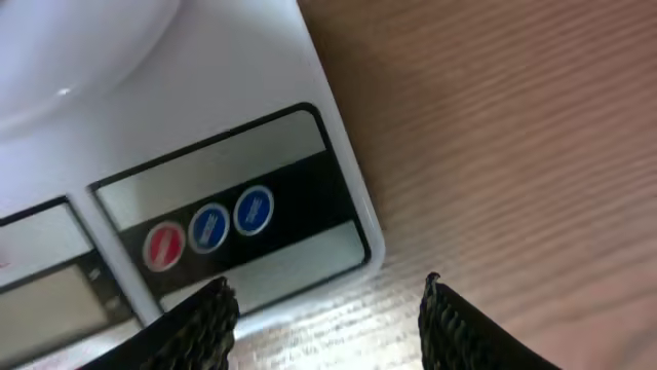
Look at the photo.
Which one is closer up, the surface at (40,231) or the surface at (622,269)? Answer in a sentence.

The surface at (40,231) is nearer.

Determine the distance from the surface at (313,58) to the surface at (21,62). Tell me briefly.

About 68 mm apart.

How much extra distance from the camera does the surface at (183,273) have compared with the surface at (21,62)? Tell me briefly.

Looks like 27 mm.

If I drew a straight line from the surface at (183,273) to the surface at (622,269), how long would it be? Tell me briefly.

~168 mm

